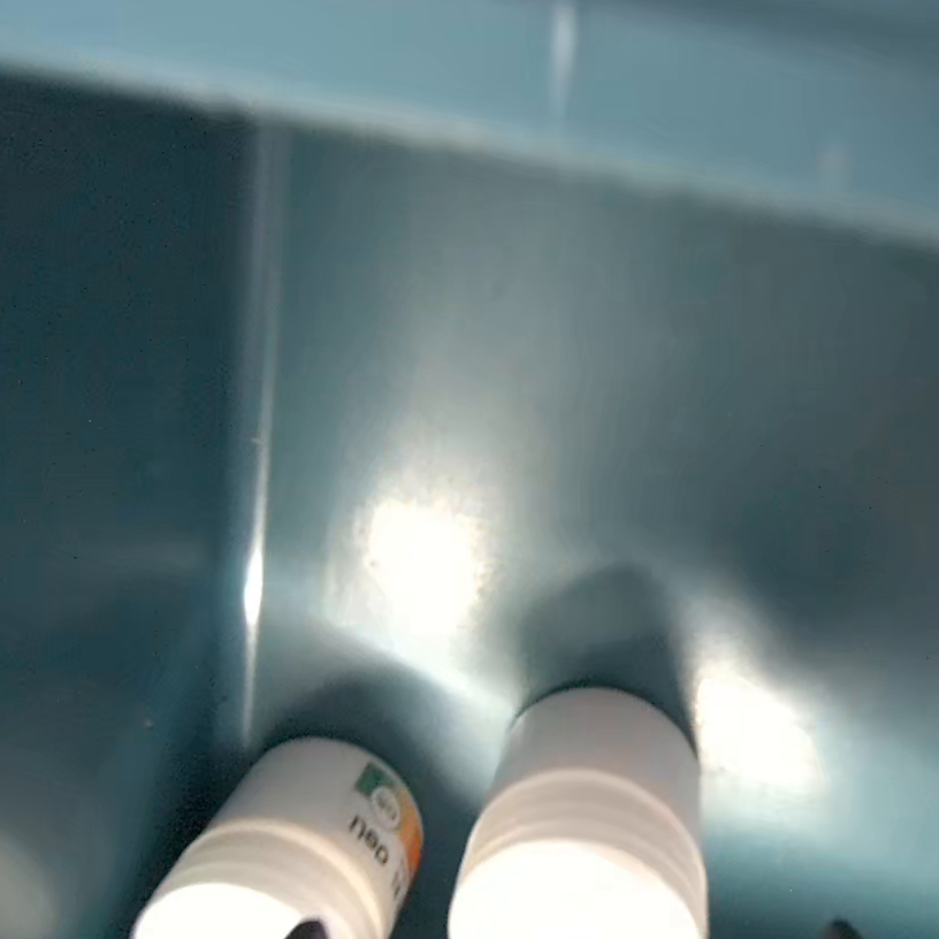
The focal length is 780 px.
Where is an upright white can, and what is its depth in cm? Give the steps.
Pixel: (578, 877)
Endpoints: (459, 869), (705, 869)
Size in pixels = 705 - 459 = 246 px
True size ≈ 3.4 cm
Distance = focal length × true size / size in pixels = 780 × 3.4 / 246 = 10.8 cm
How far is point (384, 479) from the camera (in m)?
0.118
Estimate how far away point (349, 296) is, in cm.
10.9
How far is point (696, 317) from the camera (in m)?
0.106
